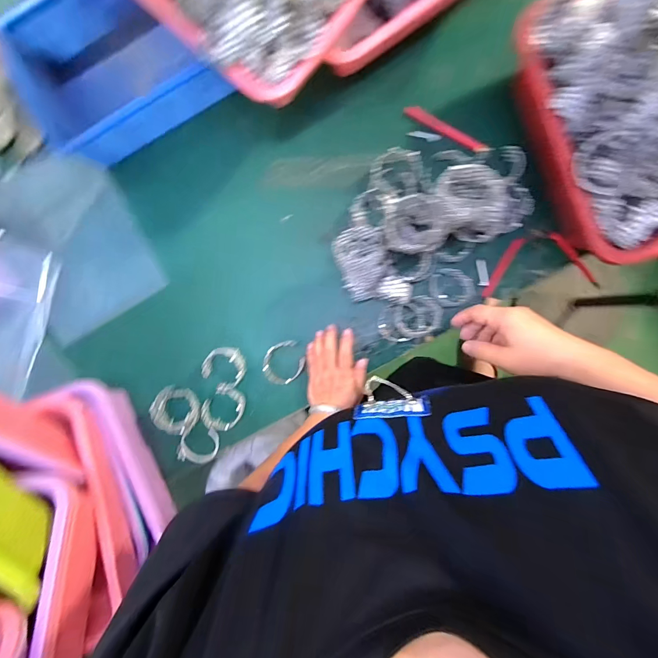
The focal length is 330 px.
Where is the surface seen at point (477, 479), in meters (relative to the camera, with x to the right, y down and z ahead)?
(0.079, 0.079, 0.173)

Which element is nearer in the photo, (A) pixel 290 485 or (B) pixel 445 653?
(B) pixel 445 653

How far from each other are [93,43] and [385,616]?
788 millimetres

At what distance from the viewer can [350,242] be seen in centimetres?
45.8

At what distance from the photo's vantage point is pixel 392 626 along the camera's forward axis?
13.6 centimetres

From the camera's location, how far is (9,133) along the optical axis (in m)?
0.547

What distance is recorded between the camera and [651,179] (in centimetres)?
35.3

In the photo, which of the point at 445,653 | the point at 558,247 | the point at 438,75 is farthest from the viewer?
the point at 438,75

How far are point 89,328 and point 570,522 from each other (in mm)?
663

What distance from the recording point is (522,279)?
500mm

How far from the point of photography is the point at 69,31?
0.499 meters

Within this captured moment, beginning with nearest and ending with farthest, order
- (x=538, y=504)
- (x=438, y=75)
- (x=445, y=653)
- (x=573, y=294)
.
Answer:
(x=445, y=653)
(x=538, y=504)
(x=438, y=75)
(x=573, y=294)

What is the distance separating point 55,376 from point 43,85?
17.70 inches

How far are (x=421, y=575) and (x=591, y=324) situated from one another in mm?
1285

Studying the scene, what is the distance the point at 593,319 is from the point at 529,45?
3.290 feet

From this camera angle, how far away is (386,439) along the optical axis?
0.209 m

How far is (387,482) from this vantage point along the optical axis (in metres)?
0.186

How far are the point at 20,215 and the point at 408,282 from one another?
63.9cm

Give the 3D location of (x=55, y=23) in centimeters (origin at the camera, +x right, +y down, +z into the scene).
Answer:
(-39.8, -44.6, 48.7)

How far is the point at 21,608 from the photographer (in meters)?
0.317

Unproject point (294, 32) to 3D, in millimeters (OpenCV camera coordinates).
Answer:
(-37, -316, 354)

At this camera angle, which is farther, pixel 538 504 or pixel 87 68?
pixel 87 68

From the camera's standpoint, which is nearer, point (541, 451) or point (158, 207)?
point (541, 451)
